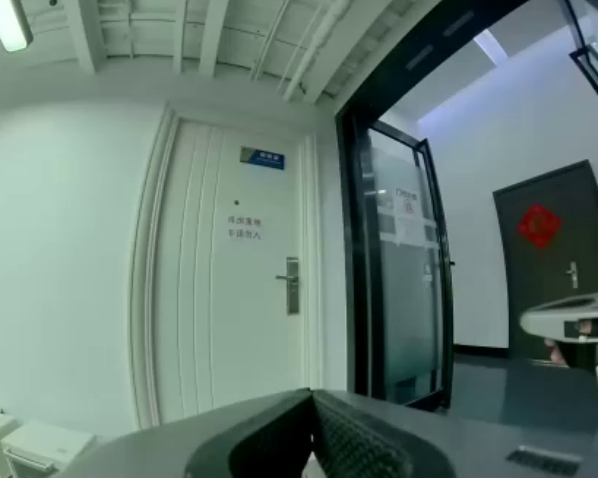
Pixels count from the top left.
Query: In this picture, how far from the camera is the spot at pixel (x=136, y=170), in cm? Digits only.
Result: 109.2
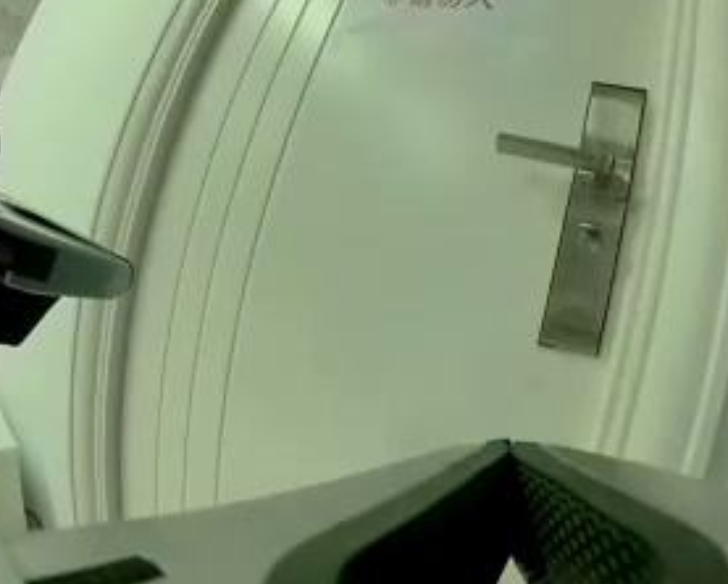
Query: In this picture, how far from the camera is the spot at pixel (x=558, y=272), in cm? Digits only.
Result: 41.2
